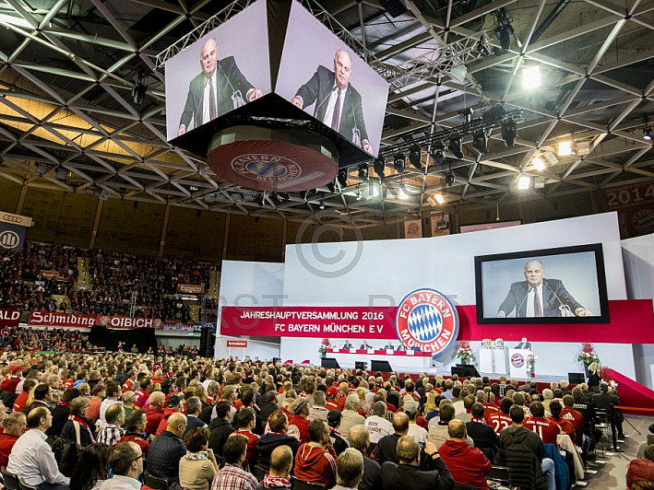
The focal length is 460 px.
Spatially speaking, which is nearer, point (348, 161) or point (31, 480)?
point (31, 480)

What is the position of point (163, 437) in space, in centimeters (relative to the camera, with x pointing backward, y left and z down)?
(-429, 153, 181)

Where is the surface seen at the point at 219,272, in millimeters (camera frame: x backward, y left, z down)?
(-33056, 7788, 1967)

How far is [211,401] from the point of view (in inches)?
309

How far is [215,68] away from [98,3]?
4493mm

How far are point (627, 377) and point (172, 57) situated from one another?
55.3 ft

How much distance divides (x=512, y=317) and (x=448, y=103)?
8.49 m

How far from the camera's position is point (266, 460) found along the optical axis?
460cm

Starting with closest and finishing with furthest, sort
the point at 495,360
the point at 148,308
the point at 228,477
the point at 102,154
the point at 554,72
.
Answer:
the point at 228,477 < the point at 554,72 < the point at 495,360 < the point at 102,154 < the point at 148,308

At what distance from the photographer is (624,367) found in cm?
1536

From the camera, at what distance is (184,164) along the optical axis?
26480 mm

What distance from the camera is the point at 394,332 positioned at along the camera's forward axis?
2008 centimetres

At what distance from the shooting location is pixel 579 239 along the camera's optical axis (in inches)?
659

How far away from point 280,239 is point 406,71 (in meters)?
22.2

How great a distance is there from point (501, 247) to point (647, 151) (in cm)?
799

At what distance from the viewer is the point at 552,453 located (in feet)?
17.6

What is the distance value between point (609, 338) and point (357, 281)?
10540 mm

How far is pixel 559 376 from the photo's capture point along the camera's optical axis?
16.6 meters

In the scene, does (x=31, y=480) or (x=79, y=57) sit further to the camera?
(x=79, y=57)

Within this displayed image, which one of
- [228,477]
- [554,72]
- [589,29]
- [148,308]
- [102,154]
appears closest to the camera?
[228,477]

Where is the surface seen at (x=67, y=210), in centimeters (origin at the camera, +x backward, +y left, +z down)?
(-3040, 1719, -229)

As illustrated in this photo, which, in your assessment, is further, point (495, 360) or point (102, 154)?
point (102, 154)

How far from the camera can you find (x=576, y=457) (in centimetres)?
592
